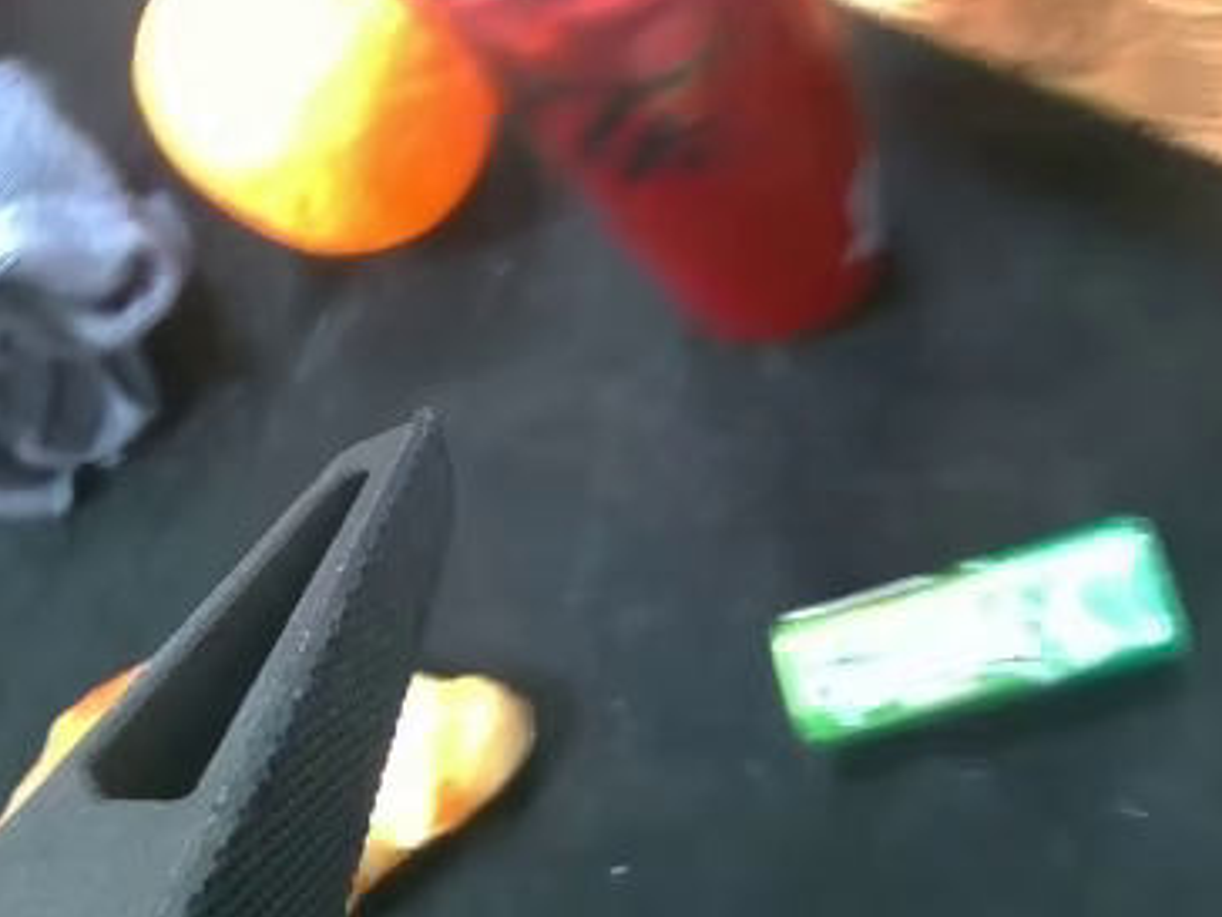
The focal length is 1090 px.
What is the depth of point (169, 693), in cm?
8.7
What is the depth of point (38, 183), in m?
0.271
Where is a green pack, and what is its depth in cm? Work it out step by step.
Pixel: (1045, 616)
Edges: (784, 686), (1169, 581)
Apparent size = √((1169 - 784)² + (686 - 581)²) = 399 px
True size ≈ 8.2 cm
Depth = focal length × true size / apparent size = 1090 × 8.2 / 399 = 22.4 cm
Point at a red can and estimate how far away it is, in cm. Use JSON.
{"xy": [642, 11], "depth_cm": 13.8}
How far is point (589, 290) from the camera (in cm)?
27.7
